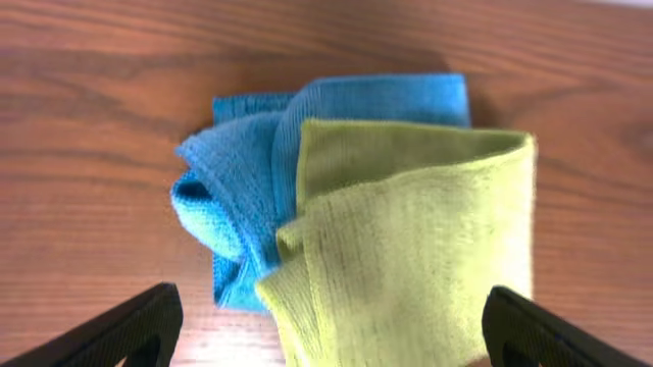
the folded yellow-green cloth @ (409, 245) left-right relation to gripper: right
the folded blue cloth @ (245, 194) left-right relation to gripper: left
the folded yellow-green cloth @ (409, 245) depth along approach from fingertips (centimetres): 5.5
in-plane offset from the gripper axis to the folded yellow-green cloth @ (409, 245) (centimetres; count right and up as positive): [3.8, -2.1]
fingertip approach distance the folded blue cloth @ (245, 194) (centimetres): 7.8
